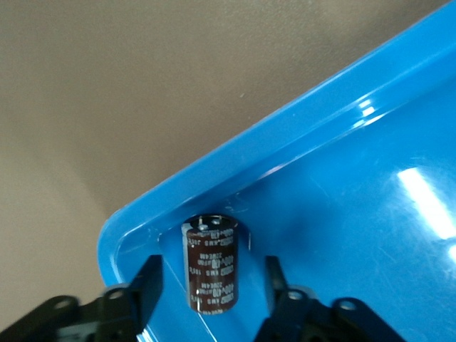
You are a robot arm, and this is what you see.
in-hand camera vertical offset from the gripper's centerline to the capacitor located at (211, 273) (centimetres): 1.5 up
